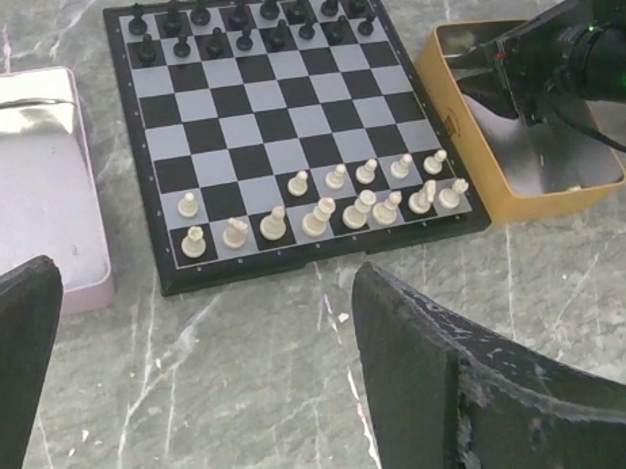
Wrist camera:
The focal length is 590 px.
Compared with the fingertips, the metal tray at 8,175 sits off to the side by 17.5cm to the left.
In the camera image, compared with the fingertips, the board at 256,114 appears higher.
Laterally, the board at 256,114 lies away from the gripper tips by 2.8cm to the right.
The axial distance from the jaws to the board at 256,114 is 30.1cm.
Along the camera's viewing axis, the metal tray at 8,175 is 47.4cm out.
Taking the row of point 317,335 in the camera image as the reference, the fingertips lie above it.
